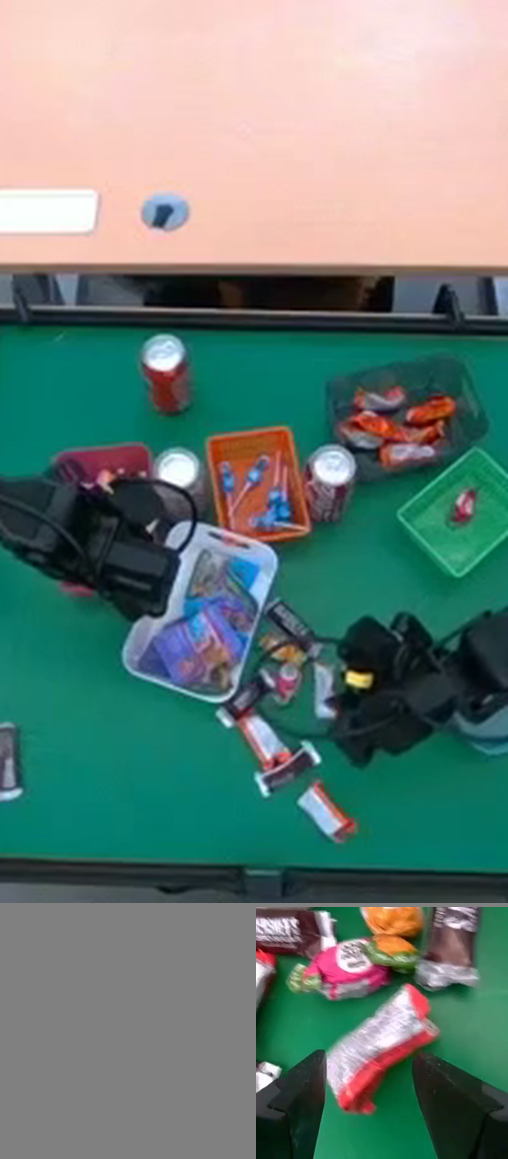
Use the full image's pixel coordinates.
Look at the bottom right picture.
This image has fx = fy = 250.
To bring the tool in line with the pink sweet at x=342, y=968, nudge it left.
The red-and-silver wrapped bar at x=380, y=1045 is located 0.9 cm from the end effector's fingertips.
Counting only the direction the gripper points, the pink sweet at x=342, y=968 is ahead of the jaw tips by 3.8 cm.
